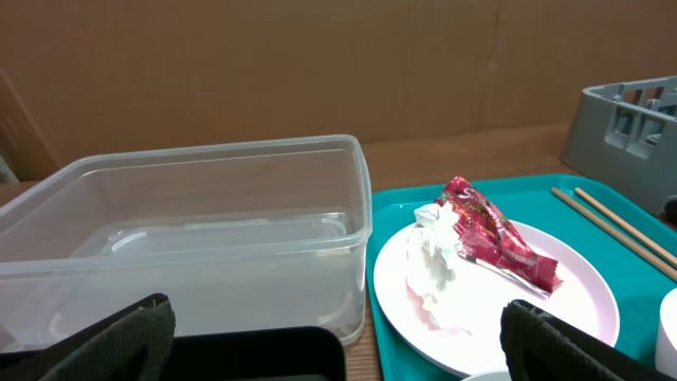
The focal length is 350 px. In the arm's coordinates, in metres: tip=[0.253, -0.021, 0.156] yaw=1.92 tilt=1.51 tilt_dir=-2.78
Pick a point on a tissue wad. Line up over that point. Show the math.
Tissue wad: pixel (436, 246)
Going straight down, the gripper lands: below the image
Offset right in the image ≈ 0.074 m
Offset up in the image ≈ 0.165 m
Image right, in the arm's axes = (cos(yaw), sin(yaw)) = (cos(1.92), sin(1.92)) = (-0.342, 0.940)
Image up, in the arm's axes = (-sin(yaw), cos(yaw)) = (-0.940, -0.342)
Move = offset right · image right + offset up · image up = 0.074 · (-0.342, 0.940) + 0.165 · (-0.940, -0.342) = (-0.180, 0.013) m
Goal = tip + move = (0.253, -0.021) + (-0.180, 0.013) = (0.073, -0.008) m
Length of the move = √((-0.180)² + 0.013²) = 0.180 m
Already lined up (within 0.02 m)? 0.180 ≥ 0.02, so no
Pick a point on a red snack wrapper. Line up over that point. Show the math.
Red snack wrapper: pixel (497, 238)
Going straight down, the gripper lands: below the image
Offset right in the image ≈ 0.141 m
Offset up in the image ≈ 0.195 m
Image right, in the arm's axes = (cos(yaw), sin(yaw)) = (cos(1.92), sin(1.92)) = (-0.342, 0.940)
Image up, in the arm's axes = (-sin(yaw), cos(yaw)) = (-0.940, -0.342)
Move = offset right · image right + offset up · image up = 0.141 · (-0.342, 0.940) + 0.195 · (-0.940, -0.342) = (-0.232, 0.066) m
Goal = tip + move = (0.253, -0.021) + (-0.232, 0.066) = (0.021, 0.045) m
Length of the move = √((-0.232)² + 0.066²) = 0.241 m
Already lined up (within 0.02 m)? 0.241 ≥ 0.02, so no
